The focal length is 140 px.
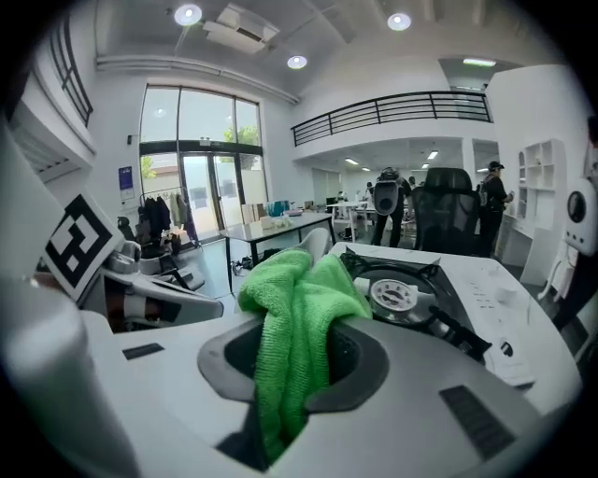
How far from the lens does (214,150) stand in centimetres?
305.3

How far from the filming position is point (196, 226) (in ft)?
10.335

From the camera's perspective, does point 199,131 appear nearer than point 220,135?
Yes

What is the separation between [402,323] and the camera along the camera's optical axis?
0.418ft

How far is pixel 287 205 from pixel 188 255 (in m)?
2.672

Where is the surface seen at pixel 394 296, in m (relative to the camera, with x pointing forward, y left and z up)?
(0.175, -0.142, -0.087)

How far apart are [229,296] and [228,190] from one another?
322.3cm

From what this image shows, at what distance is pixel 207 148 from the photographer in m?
2.920

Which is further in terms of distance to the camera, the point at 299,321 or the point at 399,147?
the point at 399,147

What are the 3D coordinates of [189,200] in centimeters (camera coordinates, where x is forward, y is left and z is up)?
(292.0, 270.9, 93.0)

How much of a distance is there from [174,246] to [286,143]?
457.5 cm

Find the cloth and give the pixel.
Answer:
(293, 307)

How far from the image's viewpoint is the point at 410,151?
3029mm

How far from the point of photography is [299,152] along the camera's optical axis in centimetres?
460.2

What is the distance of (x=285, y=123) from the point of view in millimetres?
4165

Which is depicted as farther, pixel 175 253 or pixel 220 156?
pixel 220 156

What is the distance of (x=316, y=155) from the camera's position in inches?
173.94

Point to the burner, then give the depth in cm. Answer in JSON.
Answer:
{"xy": [397, 293], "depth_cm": 17.7}

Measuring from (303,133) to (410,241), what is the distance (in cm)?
469.6
